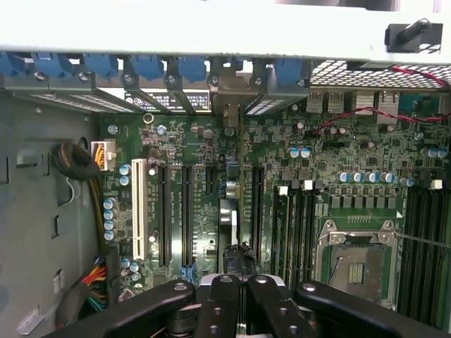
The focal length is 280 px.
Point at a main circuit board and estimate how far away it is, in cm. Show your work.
Pixel: (320, 201)
Edge pixels: (104, 193), (409, 211)
Size in pixels = √((409 − 104)² + (211 − 193)²) = 306 px
Actual size ≈ 27.7 cm
Distance from the camera = focal length × actual size / size in pixels = 280 × 27.7 / 306 = 25.3 cm
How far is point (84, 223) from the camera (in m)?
0.224
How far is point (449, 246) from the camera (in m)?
0.257
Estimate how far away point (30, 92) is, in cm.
13.5
